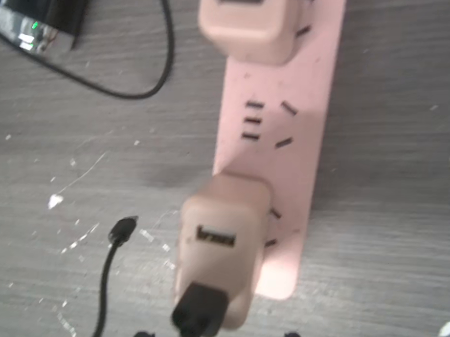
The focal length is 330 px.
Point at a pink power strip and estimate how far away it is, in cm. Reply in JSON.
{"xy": [275, 100], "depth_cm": 13.2}
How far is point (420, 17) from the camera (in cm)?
14.4
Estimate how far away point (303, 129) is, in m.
0.132
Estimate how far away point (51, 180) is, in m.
0.207
